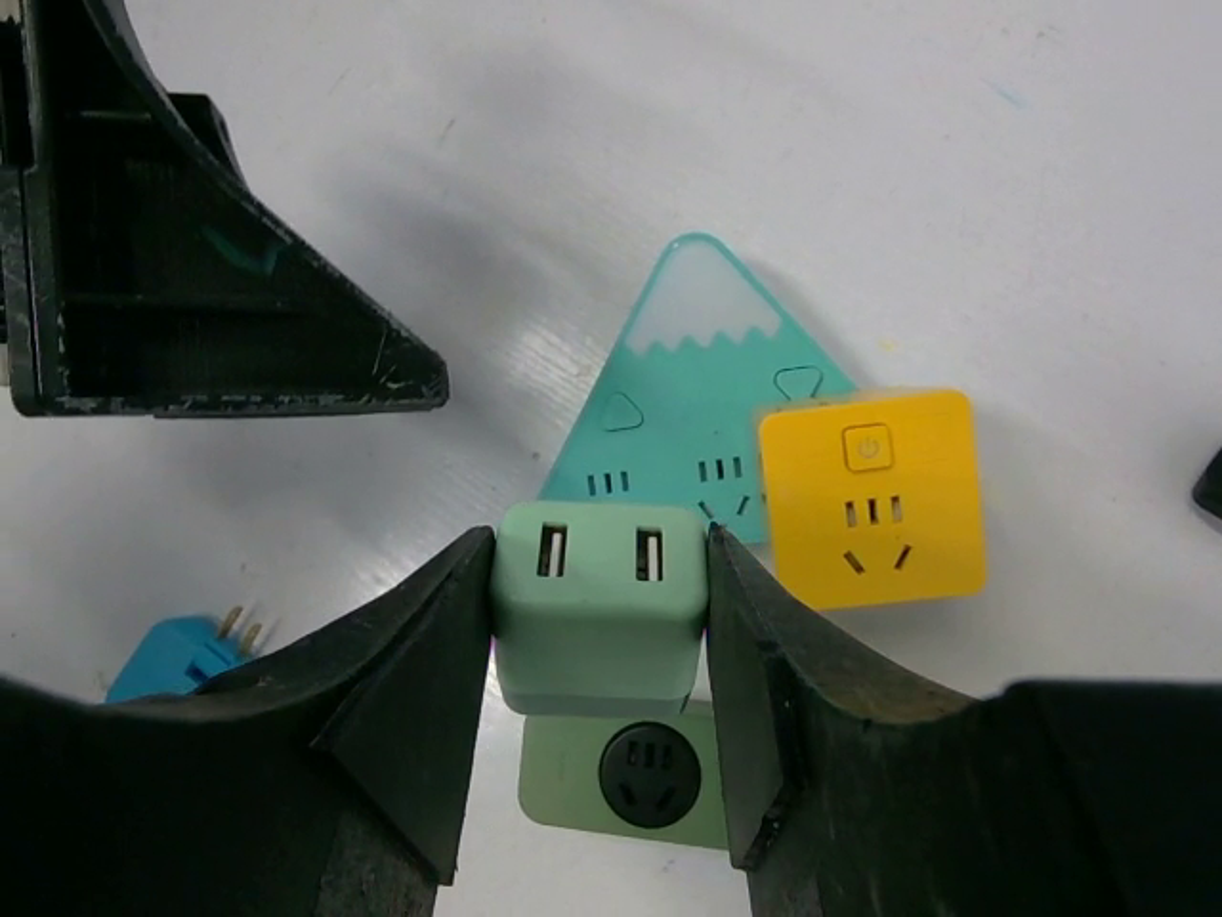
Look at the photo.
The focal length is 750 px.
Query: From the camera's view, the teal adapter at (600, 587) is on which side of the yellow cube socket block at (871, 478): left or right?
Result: left
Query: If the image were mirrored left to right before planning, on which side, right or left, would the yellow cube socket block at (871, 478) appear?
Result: left
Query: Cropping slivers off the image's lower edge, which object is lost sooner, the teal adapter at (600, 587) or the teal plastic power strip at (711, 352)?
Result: the teal adapter
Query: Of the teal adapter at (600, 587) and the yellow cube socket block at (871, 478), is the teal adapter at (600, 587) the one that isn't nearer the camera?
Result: no
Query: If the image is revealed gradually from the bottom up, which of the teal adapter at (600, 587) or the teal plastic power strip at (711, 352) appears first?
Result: the teal adapter
